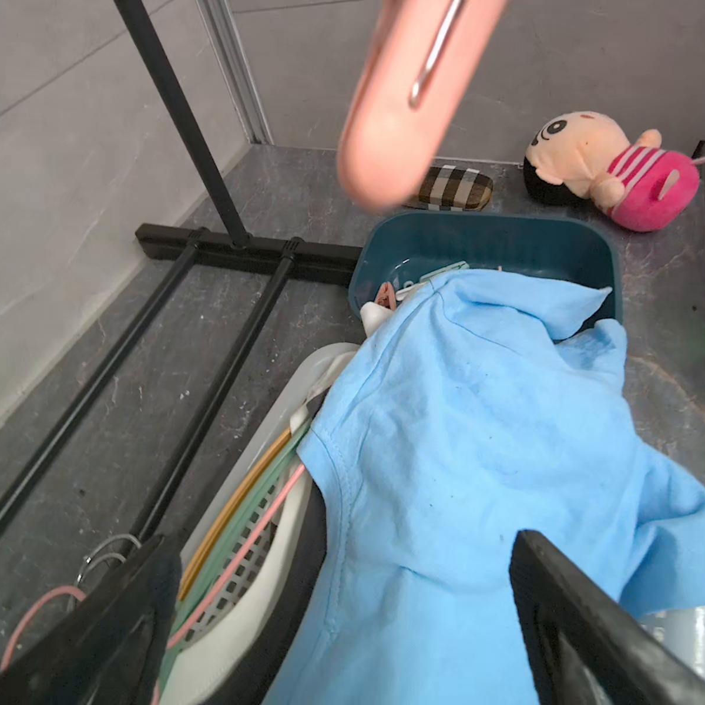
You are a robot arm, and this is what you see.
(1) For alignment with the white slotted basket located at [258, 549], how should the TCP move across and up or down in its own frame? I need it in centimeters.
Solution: left: 5.4, then down: 13.4
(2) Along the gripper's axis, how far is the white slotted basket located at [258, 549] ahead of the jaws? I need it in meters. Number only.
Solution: 0.101
